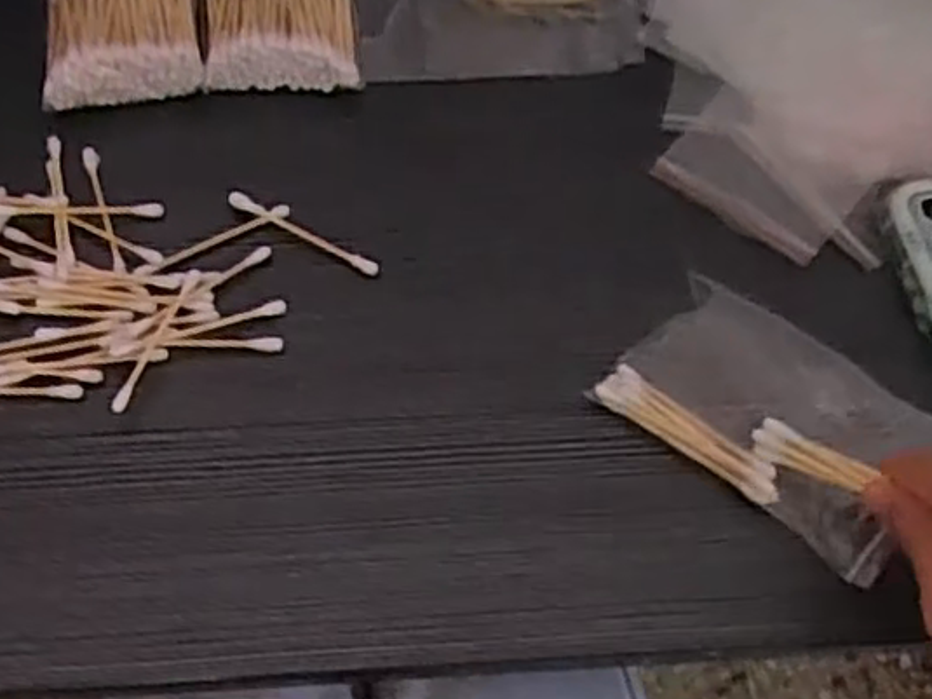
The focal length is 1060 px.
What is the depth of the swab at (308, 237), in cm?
43.3
